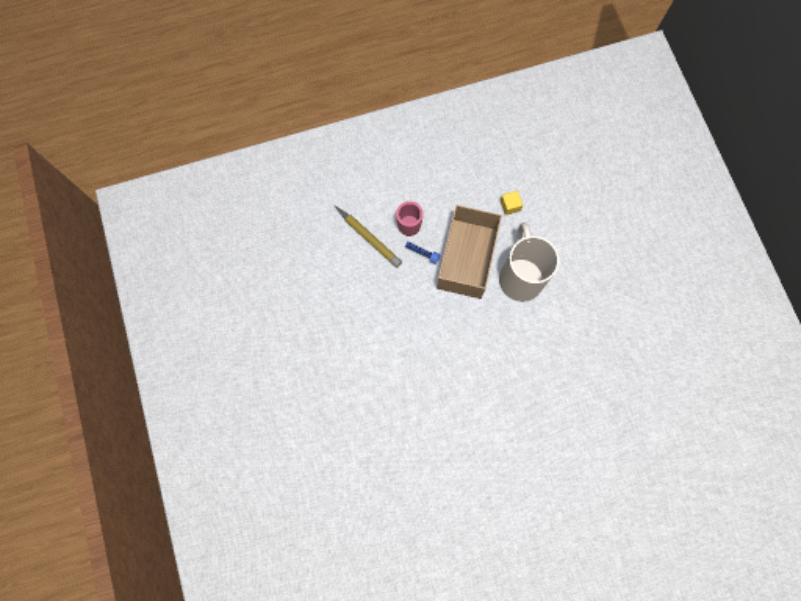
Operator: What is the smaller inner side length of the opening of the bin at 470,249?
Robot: 6.9 centimeters
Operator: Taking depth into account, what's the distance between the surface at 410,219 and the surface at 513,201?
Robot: 16.9 centimeters
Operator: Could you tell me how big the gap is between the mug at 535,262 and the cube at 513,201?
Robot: 4.5 centimeters
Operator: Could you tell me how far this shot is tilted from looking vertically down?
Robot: 14°
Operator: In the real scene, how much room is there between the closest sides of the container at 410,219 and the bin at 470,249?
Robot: 4.6 centimeters
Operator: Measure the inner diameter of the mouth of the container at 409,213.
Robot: 3.3 centimeters
